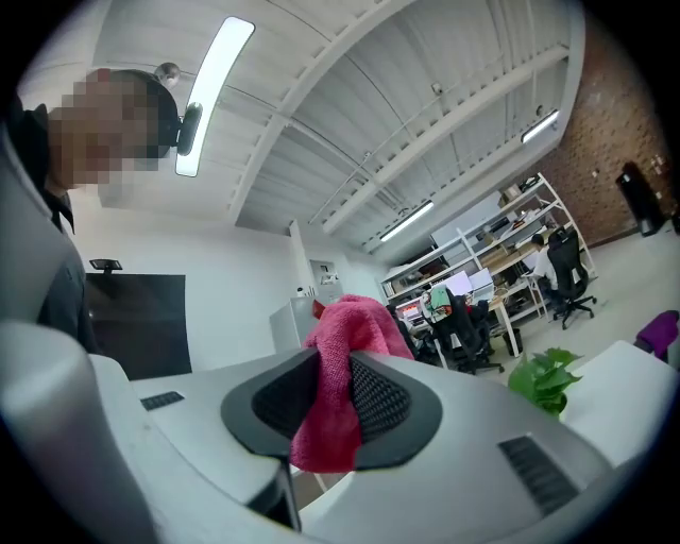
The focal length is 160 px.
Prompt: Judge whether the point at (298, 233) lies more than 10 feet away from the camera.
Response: No.

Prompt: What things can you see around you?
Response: I can see a pink cloth, a green plant, office chairs, desks with monitors, shelves, a large dark screen, ceiling lights and a person with a blurred face.

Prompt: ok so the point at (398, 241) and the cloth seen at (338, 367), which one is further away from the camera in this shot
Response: The point at (398, 241).

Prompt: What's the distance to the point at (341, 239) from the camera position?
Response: 10.7 feet.

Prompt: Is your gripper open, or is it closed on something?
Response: Closed on something

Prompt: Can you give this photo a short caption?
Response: A wide-angle wrist-camera view of an office workspace beneath a white beamed ceiling.

